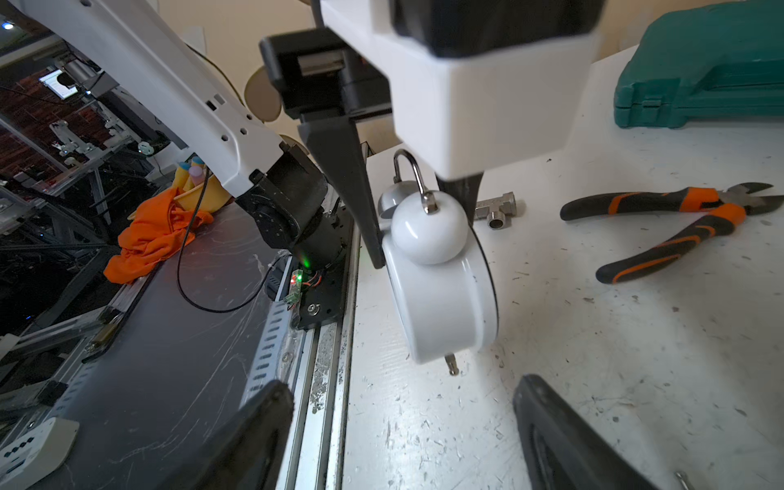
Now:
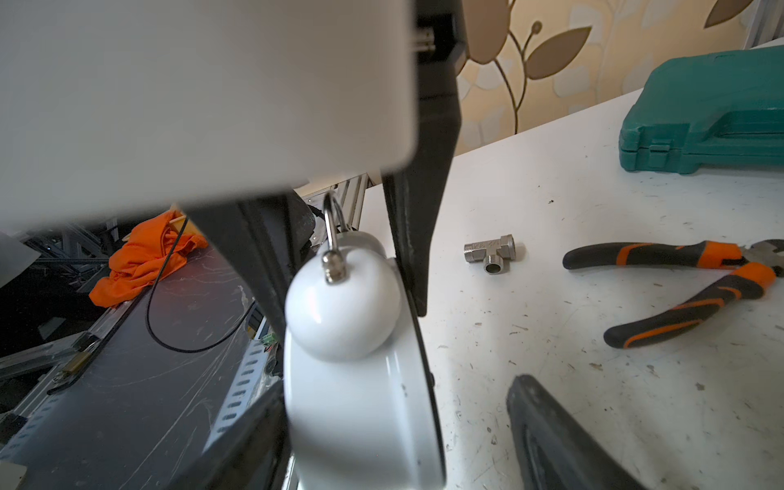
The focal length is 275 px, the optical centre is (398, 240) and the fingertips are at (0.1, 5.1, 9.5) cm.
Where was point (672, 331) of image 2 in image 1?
[654, 266]
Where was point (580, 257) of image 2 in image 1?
[576, 209]
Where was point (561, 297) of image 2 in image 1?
[558, 245]
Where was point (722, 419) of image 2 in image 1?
[692, 332]
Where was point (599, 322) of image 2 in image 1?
[591, 264]
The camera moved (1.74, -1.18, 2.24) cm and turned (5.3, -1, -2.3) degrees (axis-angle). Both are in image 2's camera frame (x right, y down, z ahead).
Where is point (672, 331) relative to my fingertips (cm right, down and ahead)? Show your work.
In image 1: (654, 266)
Lens distortion: small, but non-square pixels can throw off triangulation
Depth by eye ≈ 18.9 cm
Right of the camera ≈ 18.9 cm
Down from the camera ≈ 5.9 cm
From the fingertips = (right, down, depth) − fingertips = (18.9, 5.9, 18.9) − (0.1, 5.1, 9.5) = (18.8, 0.8, 9.4) cm
Between the fingers? no
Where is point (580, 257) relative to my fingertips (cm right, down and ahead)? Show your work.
In image 1: (576, 209)
Lens distortion: small, but non-square pixels can throw off triangulation
Depth by eye ≈ 25.4 cm
Right of the camera = (x − centre x) × depth / focal length = (580 − 398) × 25.4 / 275 = 16.8 cm
Down from the camera = (y − centre y) × depth / focal length = (257 − 240) × 25.4 / 275 = 1.6 cm
From the fingertips = (right, down, depth) − fingertips = (16.8, 1.6, 25.4) − (0.1, 5.1, 9.5) = (16.7, -3.5, 15.9) cm
Between the fingers? no
